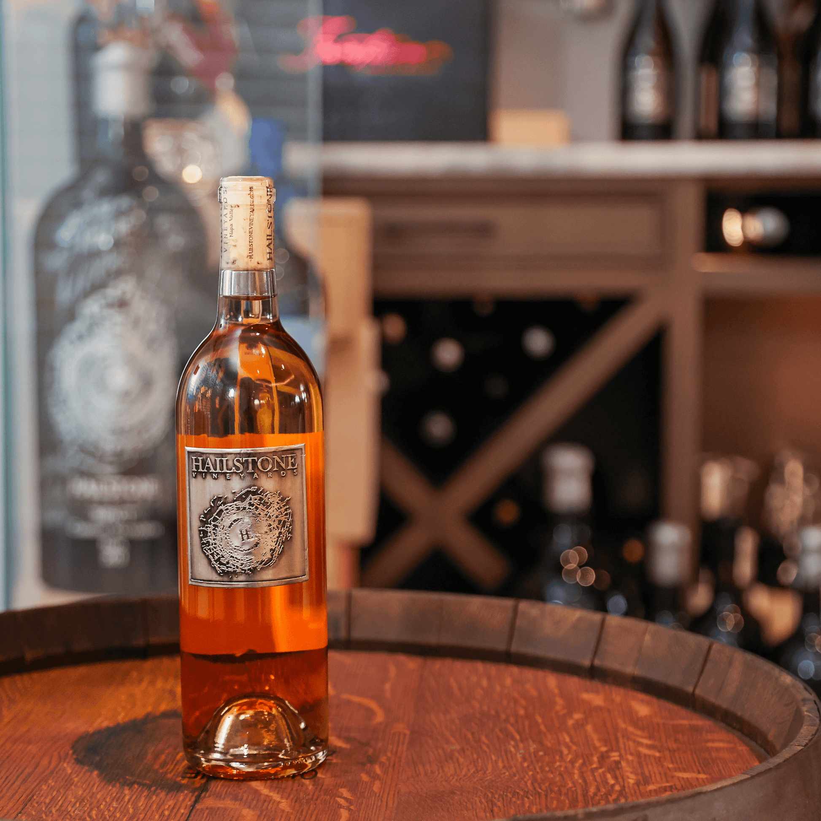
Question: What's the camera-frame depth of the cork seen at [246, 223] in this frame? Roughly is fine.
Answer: Maybe 73 centimeters.

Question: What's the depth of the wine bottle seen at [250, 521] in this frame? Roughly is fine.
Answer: Maybe 73 centimeters.

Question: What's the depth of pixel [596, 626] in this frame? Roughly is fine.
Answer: Maybe 82 centimeters.

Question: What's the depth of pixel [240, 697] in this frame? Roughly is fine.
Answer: Maybe 73 centimeters.

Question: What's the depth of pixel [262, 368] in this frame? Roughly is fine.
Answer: Maybe 74 centimeters.

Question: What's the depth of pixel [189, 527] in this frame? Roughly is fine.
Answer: Maybe 73 centimeters.

